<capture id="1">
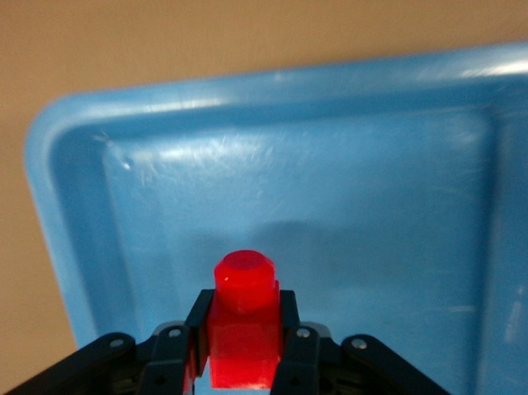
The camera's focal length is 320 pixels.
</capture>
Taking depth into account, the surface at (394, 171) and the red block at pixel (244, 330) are 4 inches apart.
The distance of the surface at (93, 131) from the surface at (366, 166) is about 6 inches.
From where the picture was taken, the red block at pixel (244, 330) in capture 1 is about 5 inches away.
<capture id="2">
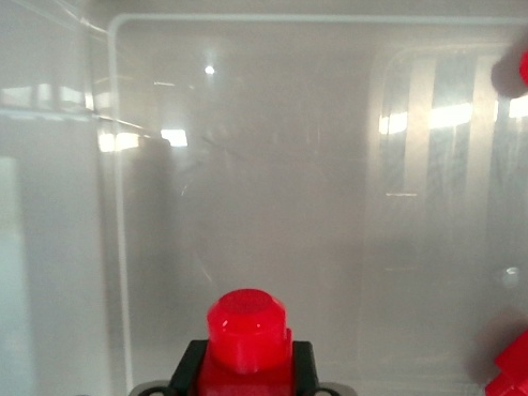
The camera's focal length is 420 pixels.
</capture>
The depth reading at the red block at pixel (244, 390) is 5 inches.
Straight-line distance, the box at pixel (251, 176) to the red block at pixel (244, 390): 6 inches.
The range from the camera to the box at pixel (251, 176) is 10 inches.
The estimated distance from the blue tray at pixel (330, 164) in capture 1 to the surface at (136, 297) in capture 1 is 6 inches.
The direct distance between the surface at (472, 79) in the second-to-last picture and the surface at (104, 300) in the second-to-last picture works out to 9 inches.
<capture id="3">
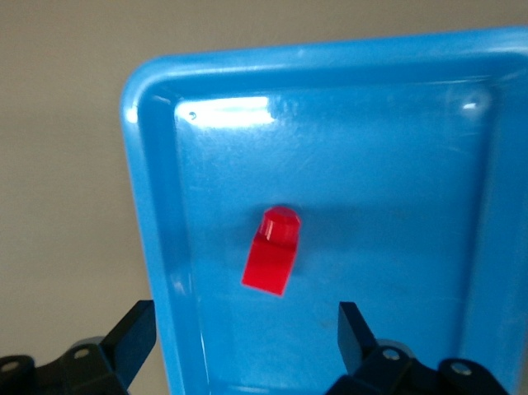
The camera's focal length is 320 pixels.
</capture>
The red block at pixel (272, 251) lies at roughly 8 inches from the camera.
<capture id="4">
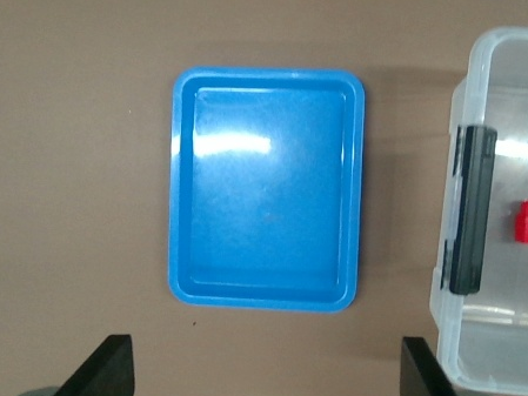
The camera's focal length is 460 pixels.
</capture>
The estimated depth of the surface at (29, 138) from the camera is 27 inches.
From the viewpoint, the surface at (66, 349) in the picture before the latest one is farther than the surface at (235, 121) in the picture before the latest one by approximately 4 inches.
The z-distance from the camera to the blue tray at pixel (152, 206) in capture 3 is 9 inches.
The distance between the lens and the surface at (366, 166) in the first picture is 7 inches.
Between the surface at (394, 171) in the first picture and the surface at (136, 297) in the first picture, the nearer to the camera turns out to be the surface at (394, 171) in the first picture.
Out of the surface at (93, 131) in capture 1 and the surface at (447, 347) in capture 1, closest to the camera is the surface at (93, 131) in capture 1.
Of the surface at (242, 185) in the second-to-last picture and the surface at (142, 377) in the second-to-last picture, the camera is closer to the surface at (242, 185) in the second-to-last picture.
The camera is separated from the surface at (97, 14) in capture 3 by 9 inches.
